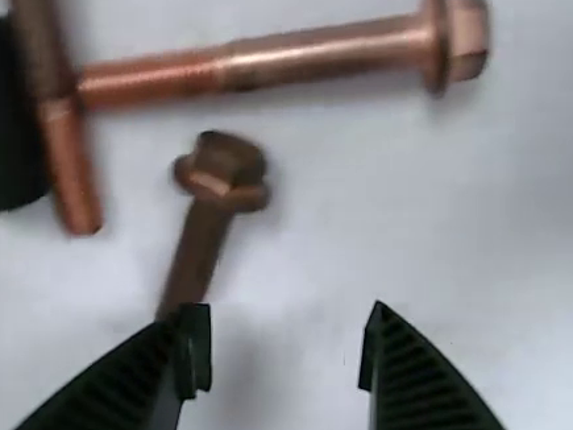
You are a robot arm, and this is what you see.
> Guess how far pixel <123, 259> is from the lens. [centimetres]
13.8
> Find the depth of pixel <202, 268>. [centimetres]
13.3
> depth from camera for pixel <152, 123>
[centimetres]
12.8
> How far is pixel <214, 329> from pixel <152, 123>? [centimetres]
5.3
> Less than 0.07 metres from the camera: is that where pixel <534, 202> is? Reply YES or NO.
NO
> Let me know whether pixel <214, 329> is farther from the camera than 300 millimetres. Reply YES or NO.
NO
